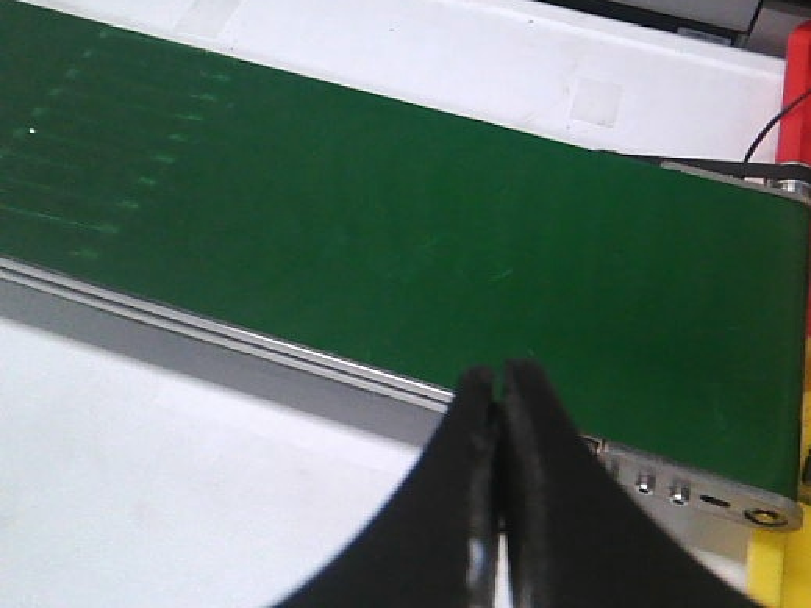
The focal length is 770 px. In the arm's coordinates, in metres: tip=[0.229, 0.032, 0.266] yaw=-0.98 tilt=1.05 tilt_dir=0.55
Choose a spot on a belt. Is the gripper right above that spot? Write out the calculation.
Belt: at (392, 218)
Spot straight below the gripper: below the picture
Error right in the picture ≈ -0.042 m
Error up in the picture ≈ 0.179 m
Picture right, in the arm's axes = (cos(yaw), sin(yaw)) = (cos(-0.98), sin(-0.98)) = (0.557, -0.830)
Picture up, in the arm's axes = (-sin(yaw), cos(yaw)) = (0.830, 0.557)
Move = error right × picture right + error up × picture up = -0.042 × (0.557, -0.830) + 0.179 × (0.830, 0.557) = (0.125, 0.135) m
New position = tip + move = (0.229, 0.032) + (0.125, 0.135) = (0.354, 0.167) m
Length of the move = √(0.125² + 0.135²) = 0.184 m
Lined up (within 0.02 m)? 0.184 ≥ 0.02, so no
